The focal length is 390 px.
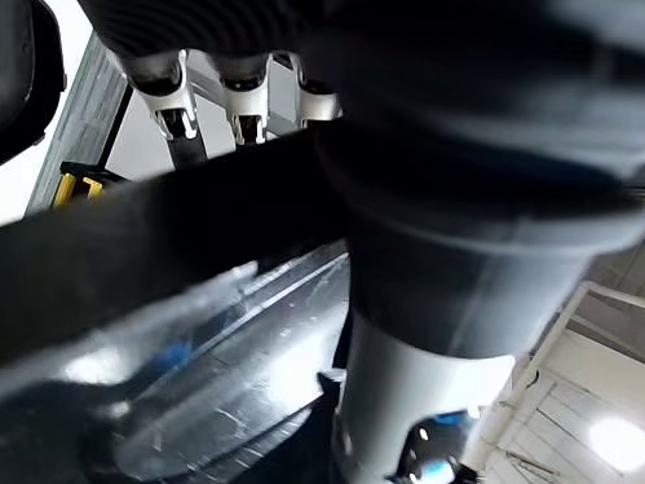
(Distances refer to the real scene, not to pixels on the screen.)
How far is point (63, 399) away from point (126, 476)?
0.128 feet

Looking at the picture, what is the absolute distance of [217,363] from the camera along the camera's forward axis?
0.10 metres

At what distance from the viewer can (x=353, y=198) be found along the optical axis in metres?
0.06

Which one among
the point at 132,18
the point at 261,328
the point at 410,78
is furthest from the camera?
the point at 261,328

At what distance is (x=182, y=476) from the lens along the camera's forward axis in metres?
0.11

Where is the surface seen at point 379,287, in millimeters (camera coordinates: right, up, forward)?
(10, -8, 67)

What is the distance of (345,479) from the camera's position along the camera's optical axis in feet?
0.29

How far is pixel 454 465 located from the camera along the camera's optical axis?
0.08 meters

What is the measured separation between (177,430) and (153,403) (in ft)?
0.05

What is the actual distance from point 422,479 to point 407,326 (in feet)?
0.12

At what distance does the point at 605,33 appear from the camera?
0.160 ft

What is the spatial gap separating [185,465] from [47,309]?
0.07 m

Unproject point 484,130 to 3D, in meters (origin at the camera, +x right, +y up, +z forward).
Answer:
(0.021, 0.014, 0.052)

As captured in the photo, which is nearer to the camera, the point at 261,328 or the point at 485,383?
the point at 485,383

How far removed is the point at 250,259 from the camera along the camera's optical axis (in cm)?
7.4

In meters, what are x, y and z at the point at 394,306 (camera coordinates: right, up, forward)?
(0.012, -0.011, 0.066)

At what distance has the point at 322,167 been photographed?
0.07 m

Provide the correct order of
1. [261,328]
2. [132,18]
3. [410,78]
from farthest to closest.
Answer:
[261,328]
[132,18]
[410,78]

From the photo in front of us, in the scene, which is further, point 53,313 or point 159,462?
point 159,462

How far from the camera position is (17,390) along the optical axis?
0.06m

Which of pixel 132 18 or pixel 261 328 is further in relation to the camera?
pixel 261 328

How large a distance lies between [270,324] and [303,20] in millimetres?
68
